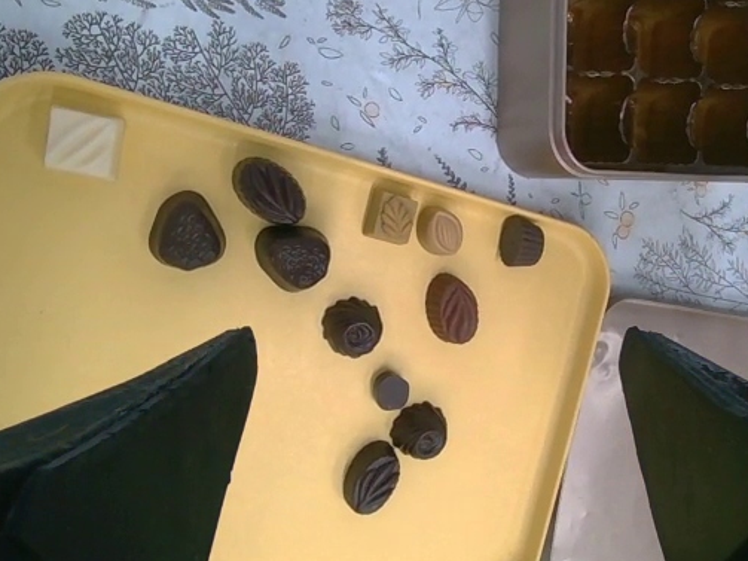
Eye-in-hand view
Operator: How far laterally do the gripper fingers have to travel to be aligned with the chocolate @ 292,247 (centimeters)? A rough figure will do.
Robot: Should be 7 centimeters left.
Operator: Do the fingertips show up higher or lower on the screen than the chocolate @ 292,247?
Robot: The fingertips are lower in the picture.
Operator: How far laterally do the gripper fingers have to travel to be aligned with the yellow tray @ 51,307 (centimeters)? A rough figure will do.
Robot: Just about 16 centimeters left.
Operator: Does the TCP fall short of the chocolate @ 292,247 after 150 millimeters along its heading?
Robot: Nope
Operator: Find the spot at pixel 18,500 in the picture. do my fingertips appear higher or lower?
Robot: In the picture, the fingertips appear higher than the spot at pixel 18,500.
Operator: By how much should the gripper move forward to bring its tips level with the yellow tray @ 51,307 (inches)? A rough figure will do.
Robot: Roughly 3 inches ahead of the tips.
